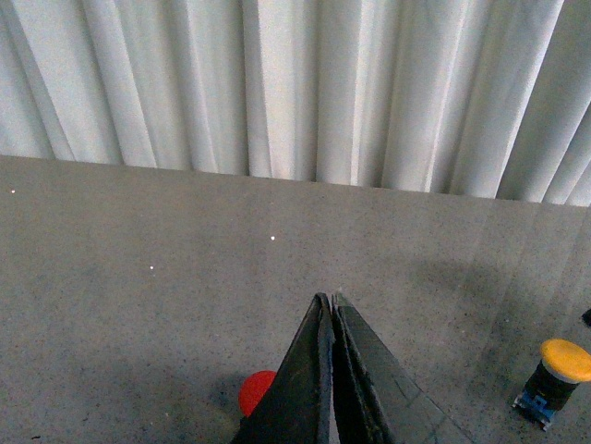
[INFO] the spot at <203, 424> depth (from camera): 31 cm
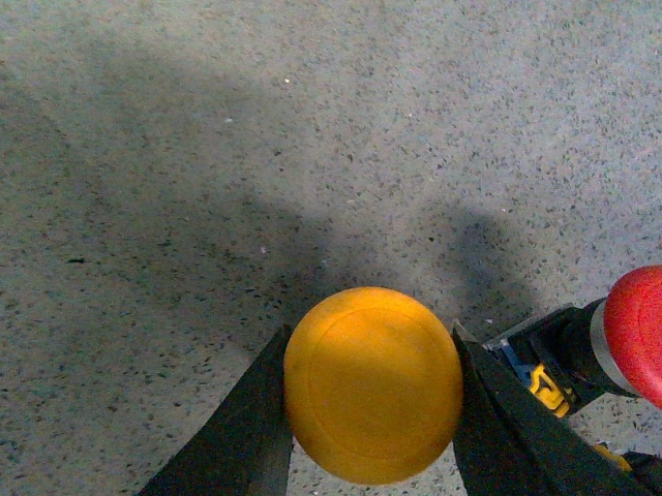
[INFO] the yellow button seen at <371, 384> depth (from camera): 8 cm
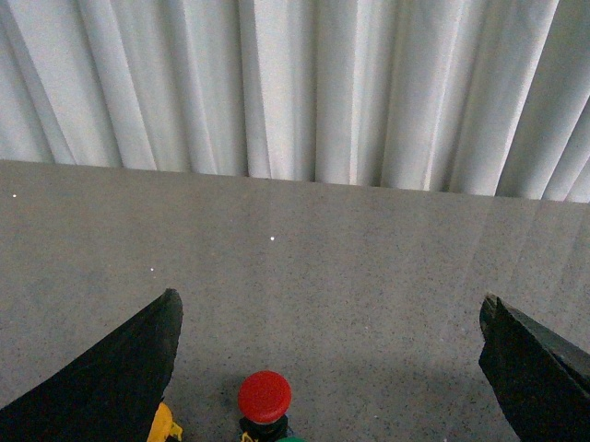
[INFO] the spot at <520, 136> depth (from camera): 64 cm
